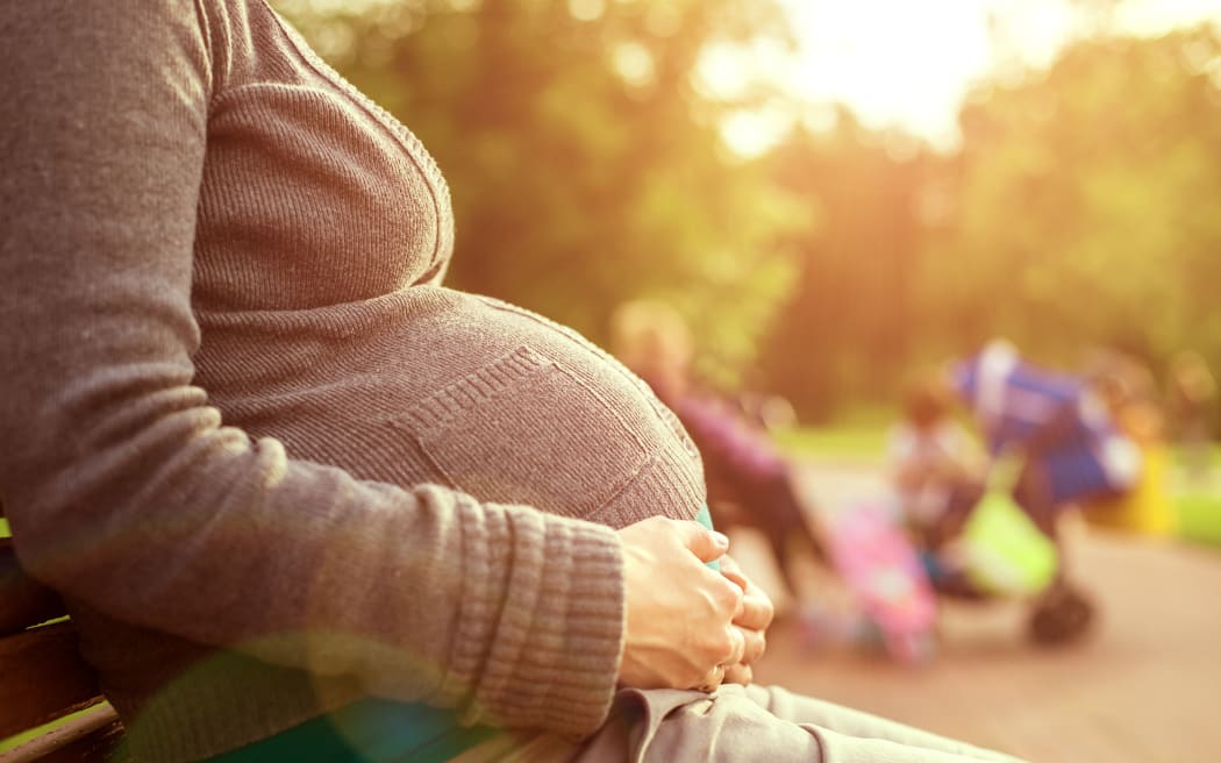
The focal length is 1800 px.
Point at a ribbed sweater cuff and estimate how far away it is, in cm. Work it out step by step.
Pixel: (543, 625)
Edges: (529, 725), (561, 518)
Size in the image = √((561 − 529)² + (725 − 518)²) = 209 px
Real size ≈ 11.5 cm
Distance from the camera = focal length × real size ÷ size in the image = 1800 × 11.5 ÷ 209 = 99.0 cm
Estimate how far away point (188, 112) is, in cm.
97.7
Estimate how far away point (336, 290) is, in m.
1.065
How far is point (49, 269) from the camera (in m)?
0.926
